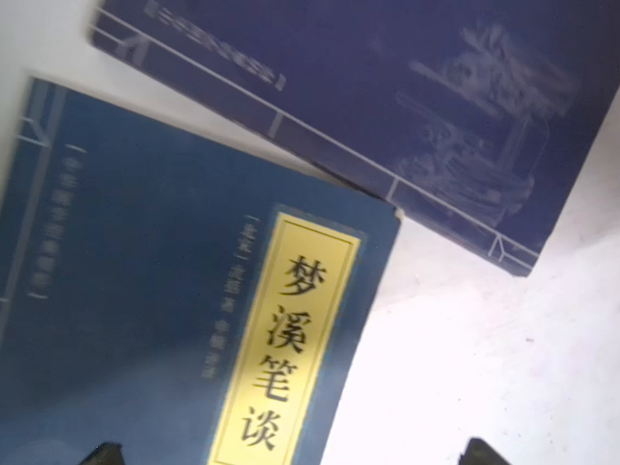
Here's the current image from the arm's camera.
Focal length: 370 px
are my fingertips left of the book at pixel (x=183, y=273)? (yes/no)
no
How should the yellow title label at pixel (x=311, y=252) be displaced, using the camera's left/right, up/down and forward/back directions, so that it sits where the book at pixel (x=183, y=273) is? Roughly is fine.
5 centimetres left, then 1 centimetre down, then 1 centimetre back
